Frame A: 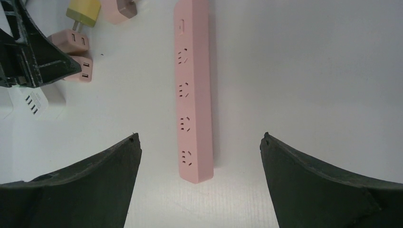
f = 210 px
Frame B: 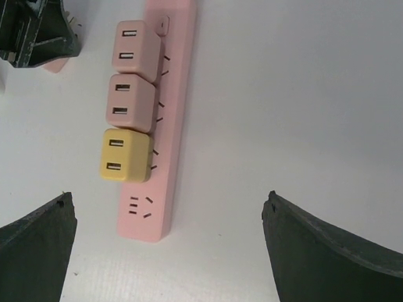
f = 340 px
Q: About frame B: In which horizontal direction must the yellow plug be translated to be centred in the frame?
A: right
